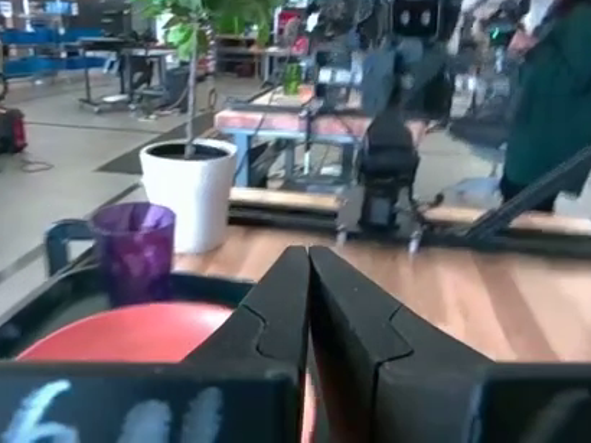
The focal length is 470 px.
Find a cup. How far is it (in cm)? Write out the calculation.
Position in the image: (131, 227)
Edge pixels: (96, 257), (174, 248)
Span in pixels = √((174 - 96)² + (257 - 248)²) = 79 px
True span ≈ 7.9 cm
Depth = focal length · true span / span in pixels = 470 · 7.9 / 79 = 47.0 cm
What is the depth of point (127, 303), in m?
0.504
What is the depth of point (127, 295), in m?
0.499
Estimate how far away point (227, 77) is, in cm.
555.1
